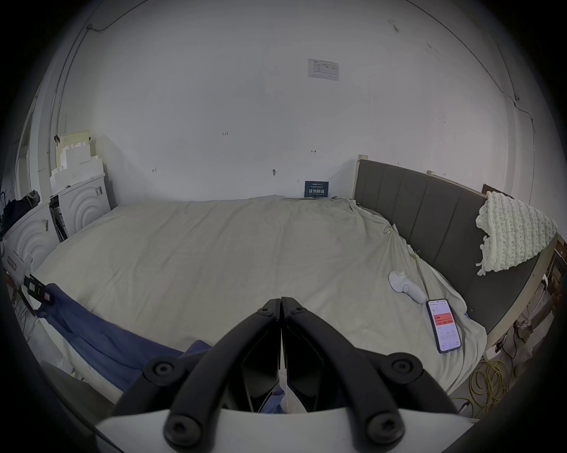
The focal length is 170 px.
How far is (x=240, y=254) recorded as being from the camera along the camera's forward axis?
545 mm

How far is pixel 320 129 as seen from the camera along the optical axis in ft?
3.33

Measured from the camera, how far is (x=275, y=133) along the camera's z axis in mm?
1017

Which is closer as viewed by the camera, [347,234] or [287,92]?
[347,234]

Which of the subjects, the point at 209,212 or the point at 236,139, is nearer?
the point at 209,212

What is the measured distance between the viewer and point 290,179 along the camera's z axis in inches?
45.83

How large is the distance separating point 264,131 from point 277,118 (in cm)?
12.5

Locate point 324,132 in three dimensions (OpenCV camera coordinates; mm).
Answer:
(285, -658, 1025)

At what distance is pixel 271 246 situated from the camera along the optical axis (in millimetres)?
589

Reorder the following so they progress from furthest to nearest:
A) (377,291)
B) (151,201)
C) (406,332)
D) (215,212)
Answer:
(151,201), (215,212), (377,291), (406,332)

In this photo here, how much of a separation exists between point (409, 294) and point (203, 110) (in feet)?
4.80

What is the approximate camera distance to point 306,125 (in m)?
1.00

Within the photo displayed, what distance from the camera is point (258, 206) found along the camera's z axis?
0.97 m

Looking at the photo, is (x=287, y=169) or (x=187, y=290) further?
(x=287, y=169)

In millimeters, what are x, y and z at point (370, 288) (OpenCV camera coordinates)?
(236, 168, 399)

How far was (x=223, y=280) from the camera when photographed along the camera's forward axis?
17.19 inches

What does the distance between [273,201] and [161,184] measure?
37.43 inches

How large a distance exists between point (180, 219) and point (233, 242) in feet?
1.35

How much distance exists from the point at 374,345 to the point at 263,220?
66.2cm

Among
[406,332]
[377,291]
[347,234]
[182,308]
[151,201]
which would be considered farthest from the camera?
[151,201]

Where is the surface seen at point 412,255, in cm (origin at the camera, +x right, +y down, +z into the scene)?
(46.1, 10.2, 48.2)

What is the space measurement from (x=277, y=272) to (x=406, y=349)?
0.40 metres

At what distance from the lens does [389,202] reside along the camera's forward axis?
708mm
